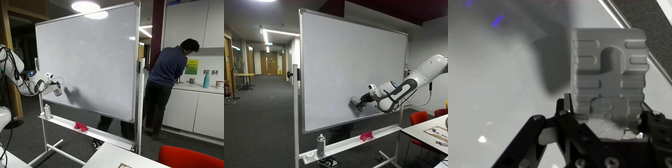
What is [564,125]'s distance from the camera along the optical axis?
0.105 metres

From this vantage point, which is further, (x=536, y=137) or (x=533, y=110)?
(x=533, y=110)

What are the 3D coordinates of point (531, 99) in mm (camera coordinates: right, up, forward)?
(-46, -25, 263)

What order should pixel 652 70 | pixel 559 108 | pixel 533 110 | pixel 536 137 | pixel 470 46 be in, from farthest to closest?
1. pixel 652 70
2. pixel 533 110
3. pixel 470 46
4. pixel 559 108
5. pixel 536 137

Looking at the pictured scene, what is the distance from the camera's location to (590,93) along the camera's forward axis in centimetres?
12.3

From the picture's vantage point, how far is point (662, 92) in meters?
0.404

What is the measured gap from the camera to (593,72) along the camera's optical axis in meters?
0.118

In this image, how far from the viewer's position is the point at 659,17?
1.108 meters

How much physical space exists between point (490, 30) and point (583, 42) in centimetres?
16.5

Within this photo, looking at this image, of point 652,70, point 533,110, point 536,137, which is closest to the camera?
point 536,137

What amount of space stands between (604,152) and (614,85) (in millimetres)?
59

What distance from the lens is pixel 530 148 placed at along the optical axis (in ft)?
0.299

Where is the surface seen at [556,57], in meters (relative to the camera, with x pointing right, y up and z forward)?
(-0.006, 0.046, 0.274)

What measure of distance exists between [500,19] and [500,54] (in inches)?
1.96

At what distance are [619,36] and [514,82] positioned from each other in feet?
0.582

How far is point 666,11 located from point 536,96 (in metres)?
0.476

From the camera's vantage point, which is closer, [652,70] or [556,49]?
[556,49]

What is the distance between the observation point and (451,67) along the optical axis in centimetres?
21.2

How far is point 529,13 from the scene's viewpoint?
0.814 ft

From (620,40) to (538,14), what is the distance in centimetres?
17.7

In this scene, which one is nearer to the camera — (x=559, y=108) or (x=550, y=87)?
(x=559, y=108)

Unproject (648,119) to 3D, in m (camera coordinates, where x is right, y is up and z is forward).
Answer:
(0.066, -0.026, 0.115)

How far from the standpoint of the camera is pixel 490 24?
22.7 cm
